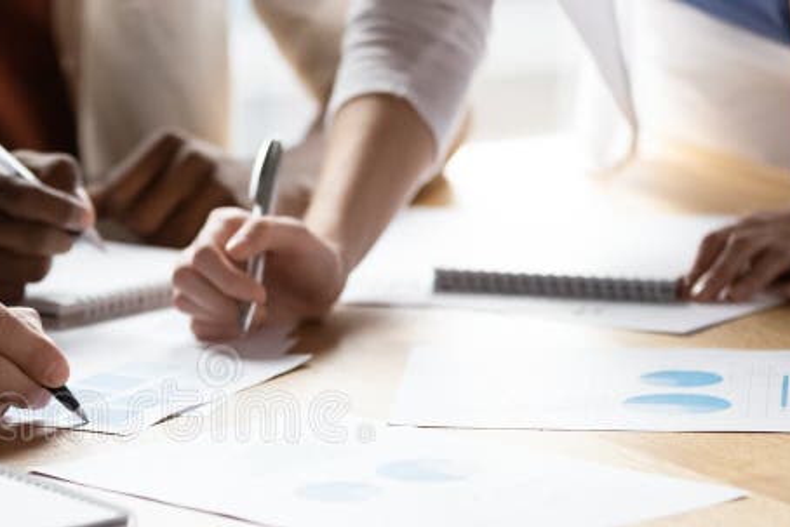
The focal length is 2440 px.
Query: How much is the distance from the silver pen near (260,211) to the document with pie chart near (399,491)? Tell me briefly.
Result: Looks like 1.3 feet.
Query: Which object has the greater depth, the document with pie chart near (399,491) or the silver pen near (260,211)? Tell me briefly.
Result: It's the silver pen.
